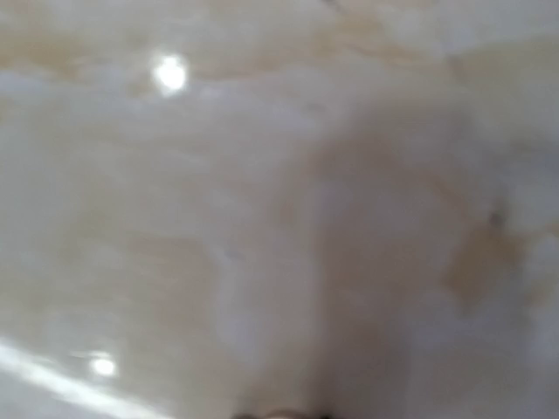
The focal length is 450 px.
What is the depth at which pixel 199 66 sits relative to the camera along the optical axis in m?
0.08

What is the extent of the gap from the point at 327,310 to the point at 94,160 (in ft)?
0.19

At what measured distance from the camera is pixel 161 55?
84mm

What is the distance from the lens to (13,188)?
0.09 m

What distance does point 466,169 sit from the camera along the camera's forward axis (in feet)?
0.28

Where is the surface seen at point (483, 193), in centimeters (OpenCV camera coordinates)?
(4.3, -0.3, 8.7)

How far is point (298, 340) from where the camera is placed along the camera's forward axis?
92 mm

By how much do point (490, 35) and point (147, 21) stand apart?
69 mm

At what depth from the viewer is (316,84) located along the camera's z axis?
0.277 ft

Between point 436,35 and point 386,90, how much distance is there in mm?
15

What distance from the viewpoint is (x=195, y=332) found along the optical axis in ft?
0.30

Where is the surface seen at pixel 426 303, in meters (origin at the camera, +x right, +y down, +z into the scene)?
(0.032, 0.020, 0.091)

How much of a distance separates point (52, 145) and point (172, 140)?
26mm

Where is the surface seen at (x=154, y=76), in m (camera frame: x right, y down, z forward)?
(-0.024, -0.026, 0.085)

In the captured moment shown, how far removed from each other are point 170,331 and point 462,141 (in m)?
0.07

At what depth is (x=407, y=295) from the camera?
9.0 cm

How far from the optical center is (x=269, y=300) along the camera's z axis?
0.299 ft
